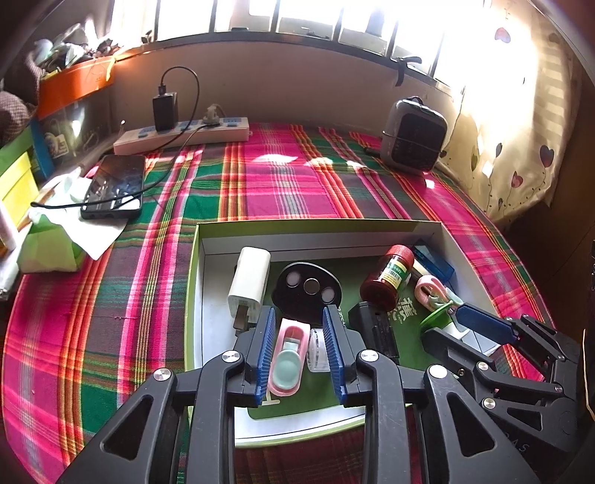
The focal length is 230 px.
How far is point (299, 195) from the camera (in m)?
0.264
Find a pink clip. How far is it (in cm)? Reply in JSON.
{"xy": [288, 359], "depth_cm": 11.6}
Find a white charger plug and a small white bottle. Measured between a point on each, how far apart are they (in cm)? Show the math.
White charger plug: at (249, 283), depth ≈ 13.4 cm
Small white bottle: at (318, 350), depth ≈ 12.1 cm
Difference in the image plane ≈ 5.5 cm
Depth difference = 13.4 - 12.1 = 1.3 cm
Total distance = √(difference in the image plane² + depth difference²) = √(5.5² + 1.3²) = 5.7 cm
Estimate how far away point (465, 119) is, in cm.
42.7
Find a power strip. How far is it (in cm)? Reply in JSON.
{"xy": [182, 134], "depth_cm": 31.2}
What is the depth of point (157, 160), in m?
0.289
